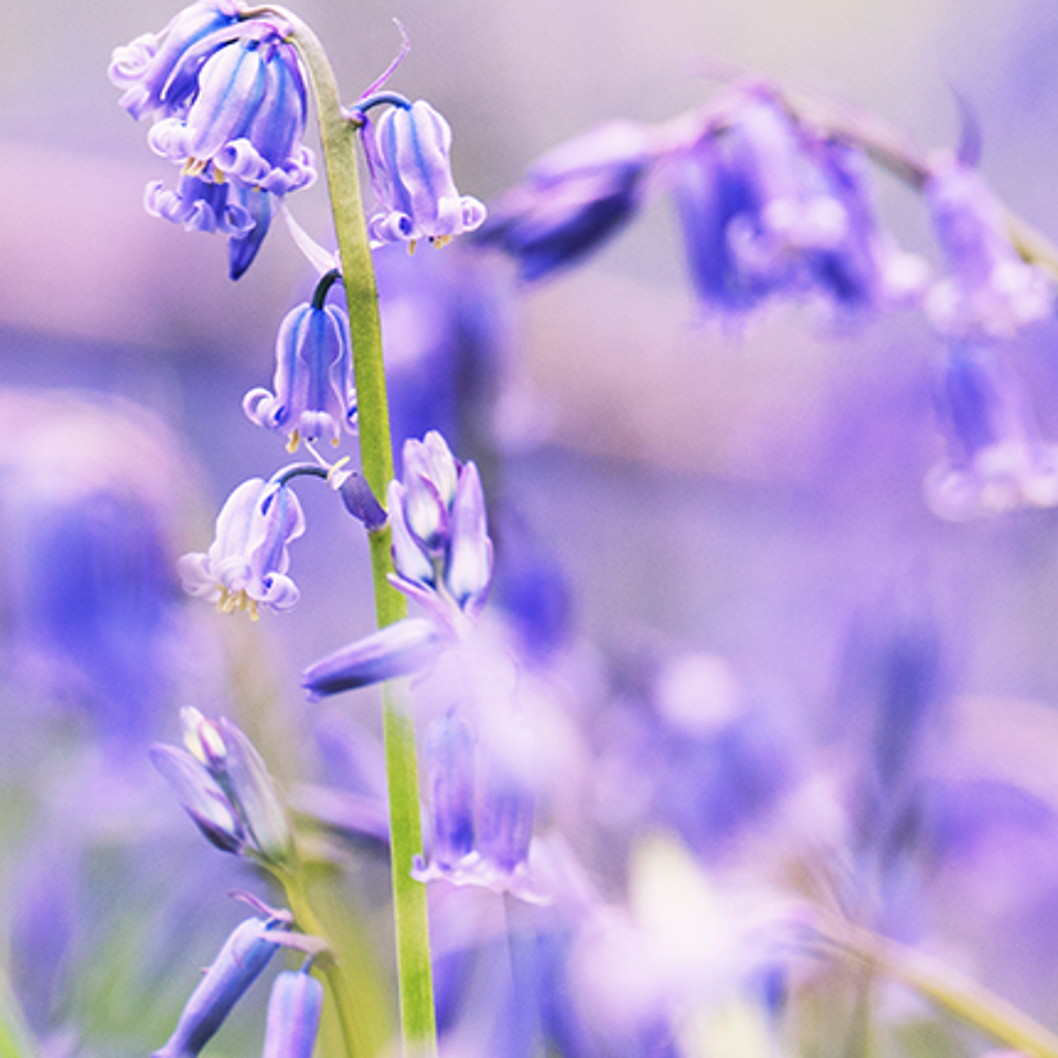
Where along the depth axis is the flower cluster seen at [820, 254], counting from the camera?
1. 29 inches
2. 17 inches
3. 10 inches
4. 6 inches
3.

